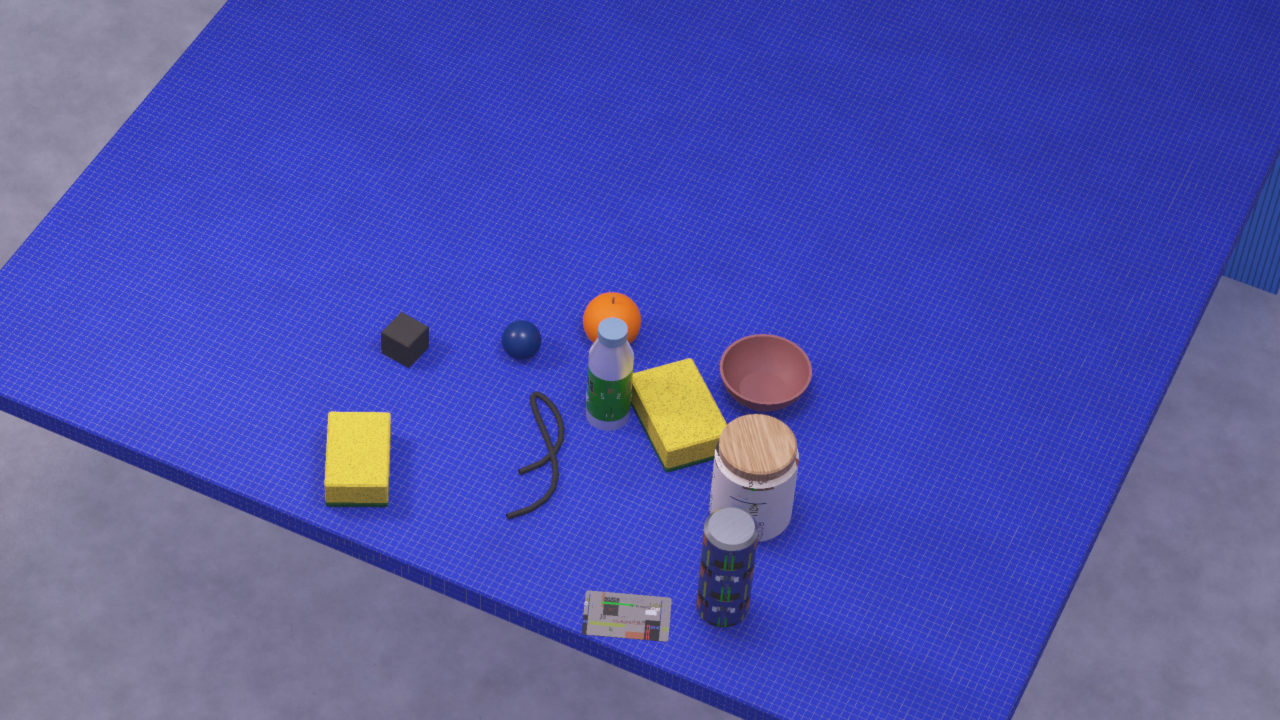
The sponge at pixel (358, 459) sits 312 cm from the camera.
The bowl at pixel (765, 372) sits 326 cm from the camera.
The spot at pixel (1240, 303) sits 421 cm from the camera.
